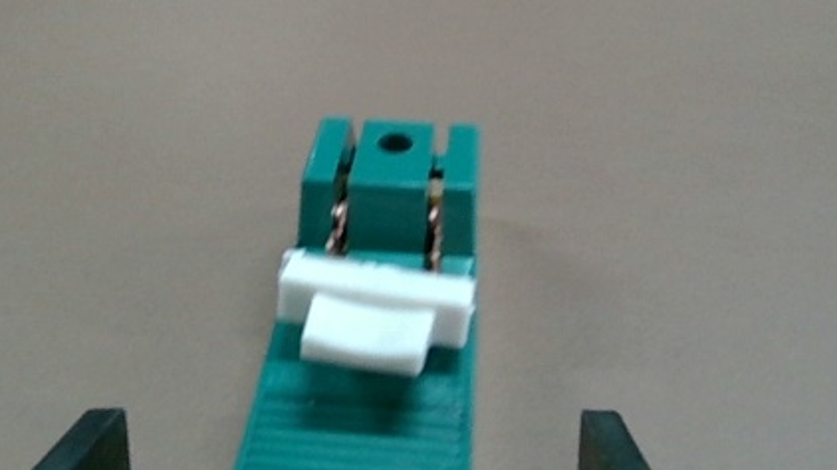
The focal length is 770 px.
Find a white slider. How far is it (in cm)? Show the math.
Position in the image: (369, 314)
Edge pixels: (277, 301), (467, 331)
Size in pixels = √((467 − 277)² + (331 − 301)²) = 192 px
Real size ≈ 3.7 cm
Distance from the camera = focal length × real size / size in pixels = 770 × 3.7 / 192 = 14.8 cm
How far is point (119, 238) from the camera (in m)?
0.229
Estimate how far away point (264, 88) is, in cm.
29.8
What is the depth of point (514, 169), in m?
0.258
